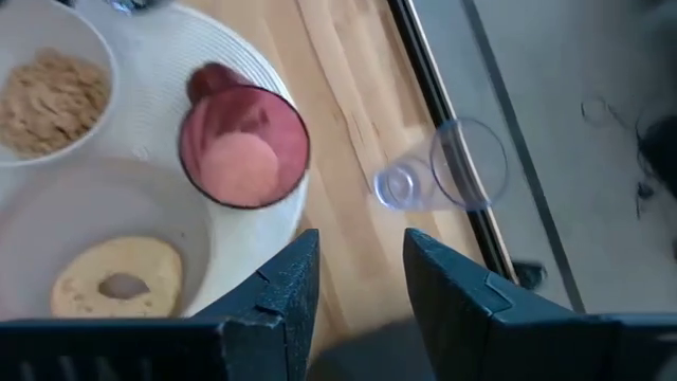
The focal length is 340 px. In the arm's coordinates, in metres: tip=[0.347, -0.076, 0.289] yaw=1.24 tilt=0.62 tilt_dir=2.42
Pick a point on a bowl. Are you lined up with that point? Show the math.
Bowl: pixel (40, 24)
Where the gripper would land if lowered vertically: (280, 259)
Gap right in the picture ~ -0.238 m
Gap up in the picture ~ 0.214 m
Picture right, in the arm's axes = (cos(yaw), sin(yaw)) = (cos(1.24), sin(1.24)) = (0.325, 0.946)
Picture up, in the arm's axes = (-sin(yaw), cos(yaw)) = (-0.946, 0.325)
Move = gap right * picture right + gap up * picture up = -0.238 * (0.325, 0.946) + 0.214 * (-0.946, 0.325) = (-0.280, -0.156) m
Goal = tip + move = (0.347, -0.076) + (-0.280, -0.156) = (0.067, -0.232) m
Length of the move = sqrt((-0.280)**2 + (-0.156)**2) = 0.321 m
Lined up (within 0.02 m)? 0.321 >= 0.02, so no
